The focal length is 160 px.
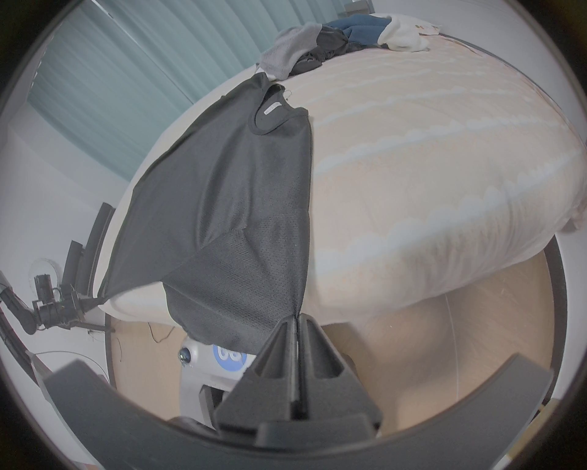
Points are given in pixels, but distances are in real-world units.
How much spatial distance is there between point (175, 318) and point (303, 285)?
0.165 m

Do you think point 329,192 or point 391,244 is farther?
point 329,192

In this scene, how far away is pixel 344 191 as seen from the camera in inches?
4.42

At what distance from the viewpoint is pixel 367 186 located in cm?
10.6

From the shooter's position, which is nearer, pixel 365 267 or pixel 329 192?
pixel 365 267

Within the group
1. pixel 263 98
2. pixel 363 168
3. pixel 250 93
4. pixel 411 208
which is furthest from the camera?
pixel 250 93

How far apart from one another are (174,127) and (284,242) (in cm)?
116.5

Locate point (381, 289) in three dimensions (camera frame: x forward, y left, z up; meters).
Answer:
(0.095, -0.059, -0.036)

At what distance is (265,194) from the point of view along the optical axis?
13.5 centimetres

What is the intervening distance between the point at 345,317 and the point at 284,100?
28.5 cm

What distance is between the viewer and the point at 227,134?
0.693 ft

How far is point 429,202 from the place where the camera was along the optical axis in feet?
0.280

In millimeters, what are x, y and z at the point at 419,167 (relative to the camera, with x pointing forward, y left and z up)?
(94, -96, 51)

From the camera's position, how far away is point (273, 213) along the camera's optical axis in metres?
0.122

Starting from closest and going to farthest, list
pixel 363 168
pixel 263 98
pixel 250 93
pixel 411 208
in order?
pixel 411 208 → pixel 363 168 → pixel 263 98 → pixel 250 93

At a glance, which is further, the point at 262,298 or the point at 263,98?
the point at 263,98

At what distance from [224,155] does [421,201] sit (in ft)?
0.713

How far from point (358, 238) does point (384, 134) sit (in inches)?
4.08

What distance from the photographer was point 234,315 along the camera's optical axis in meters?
0.112

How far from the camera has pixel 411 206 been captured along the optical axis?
9.0 cm

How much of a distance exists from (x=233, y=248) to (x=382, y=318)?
0.459m

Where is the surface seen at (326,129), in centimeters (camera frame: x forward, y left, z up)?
(14.7, -3.6, 11.2)

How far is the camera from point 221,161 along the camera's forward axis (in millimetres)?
182
